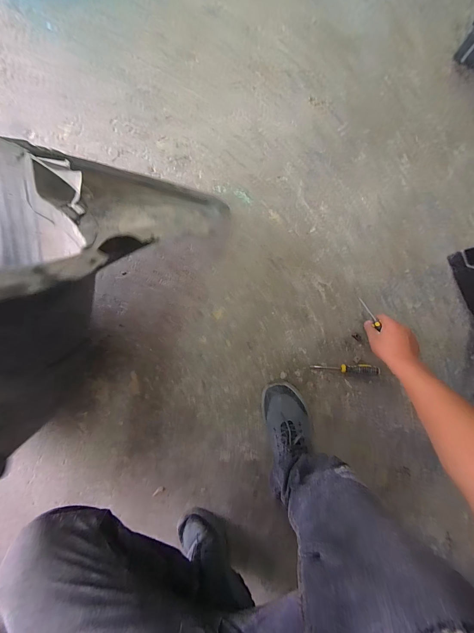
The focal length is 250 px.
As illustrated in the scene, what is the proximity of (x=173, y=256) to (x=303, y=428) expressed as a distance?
0.530 metres

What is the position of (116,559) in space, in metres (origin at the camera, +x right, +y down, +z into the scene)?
(-0.190, 0.383, 0.395)

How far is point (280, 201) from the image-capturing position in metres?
0.621

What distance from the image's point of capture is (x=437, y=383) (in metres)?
0.399

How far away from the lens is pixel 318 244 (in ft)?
2.038

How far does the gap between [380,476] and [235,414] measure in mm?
393

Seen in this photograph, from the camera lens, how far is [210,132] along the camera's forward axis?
624 mm

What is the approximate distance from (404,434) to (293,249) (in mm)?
542

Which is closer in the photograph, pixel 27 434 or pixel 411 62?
pixel 27 434

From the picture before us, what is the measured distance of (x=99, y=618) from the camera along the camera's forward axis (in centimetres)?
33.6

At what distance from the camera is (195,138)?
0.628 metres

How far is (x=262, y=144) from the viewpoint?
61.3cm

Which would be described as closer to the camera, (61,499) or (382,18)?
(382,18)

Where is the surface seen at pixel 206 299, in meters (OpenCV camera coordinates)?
(-0.079, -0.046, 0.655)

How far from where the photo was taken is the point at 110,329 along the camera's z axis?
26.56 inches

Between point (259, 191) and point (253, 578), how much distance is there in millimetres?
993

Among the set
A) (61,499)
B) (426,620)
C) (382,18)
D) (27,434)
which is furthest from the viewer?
(61,499)

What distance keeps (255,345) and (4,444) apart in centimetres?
52.7

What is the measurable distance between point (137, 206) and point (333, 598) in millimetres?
634

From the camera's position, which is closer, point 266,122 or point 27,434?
point 27,434

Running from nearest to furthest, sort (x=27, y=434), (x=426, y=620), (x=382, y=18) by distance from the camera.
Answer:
(x=426, y=620), (x=27, y=434), (x=382, y=18)

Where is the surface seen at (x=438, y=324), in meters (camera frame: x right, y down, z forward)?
(0.504, 0.019, 0.626)

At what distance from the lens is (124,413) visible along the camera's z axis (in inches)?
26.39
